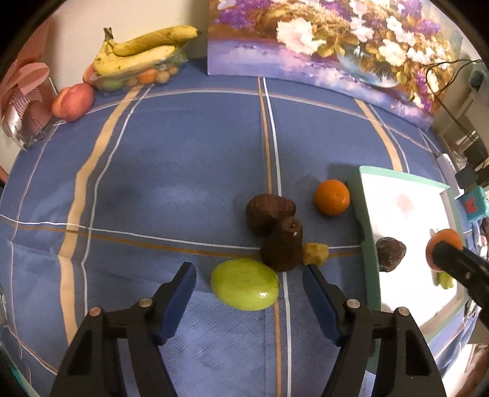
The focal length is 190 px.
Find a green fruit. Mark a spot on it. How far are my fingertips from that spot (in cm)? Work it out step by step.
Where the fingertips would meet: at (246, 263), depth ≈ 13.1 cm
Green fruit: at (245, 284), depth ≈ 12.1 cm
Ahead = object depth - fingertip depth = 12.1 - 13.1 = -1.0 cm
Right of the fingertips ≈ -0.1 cm
Down from the fingertips ≈ 1.3 cm
Straight-line distance = sqrt(ahead^2 + right^2 + down^2) = sqrt((-1.0)^2 + (-0.1)^2 + 1.3^2) = 1.6 cm
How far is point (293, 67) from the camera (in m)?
0.249
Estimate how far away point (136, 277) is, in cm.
14.0
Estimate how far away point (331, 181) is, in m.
0.167
